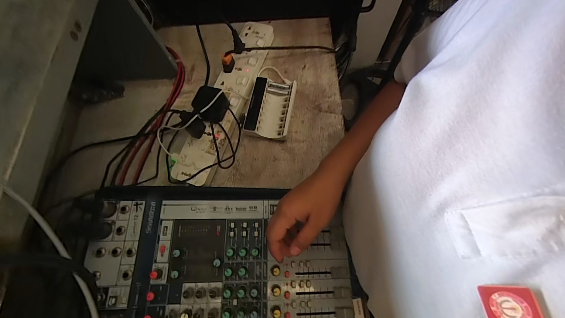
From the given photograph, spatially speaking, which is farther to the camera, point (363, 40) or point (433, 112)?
point (363, 40)

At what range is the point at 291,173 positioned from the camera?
434 mm

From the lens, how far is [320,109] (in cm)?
47.8

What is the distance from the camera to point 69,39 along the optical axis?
10.28 inches

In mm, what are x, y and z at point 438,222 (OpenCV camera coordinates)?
(103, 42, 157)

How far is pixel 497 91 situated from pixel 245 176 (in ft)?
1.196

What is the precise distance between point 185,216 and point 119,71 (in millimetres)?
366

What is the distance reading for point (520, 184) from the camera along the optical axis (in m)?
0.125

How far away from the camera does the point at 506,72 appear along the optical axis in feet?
0.483

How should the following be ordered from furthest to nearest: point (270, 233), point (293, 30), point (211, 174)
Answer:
point (293, 30)
point (211, 174)
point (270, 233)

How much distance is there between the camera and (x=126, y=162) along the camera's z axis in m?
0.459

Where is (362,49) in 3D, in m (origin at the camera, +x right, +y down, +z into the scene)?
(0.438, -0.598, 1.295)

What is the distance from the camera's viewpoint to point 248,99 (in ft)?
1.568

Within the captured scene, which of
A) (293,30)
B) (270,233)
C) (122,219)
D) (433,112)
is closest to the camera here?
(433,112)

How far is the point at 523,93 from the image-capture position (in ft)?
0.438

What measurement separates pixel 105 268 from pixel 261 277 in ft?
0.663

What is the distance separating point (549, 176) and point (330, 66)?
17.71 inches

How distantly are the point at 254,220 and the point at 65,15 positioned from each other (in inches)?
13.05

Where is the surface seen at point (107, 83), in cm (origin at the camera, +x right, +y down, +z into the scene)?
(-37.4, -16.2, 50.8)

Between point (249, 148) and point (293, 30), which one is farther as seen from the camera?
point (293, 30)

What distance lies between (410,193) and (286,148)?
0.296 meters

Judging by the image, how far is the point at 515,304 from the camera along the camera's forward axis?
118 millimetres
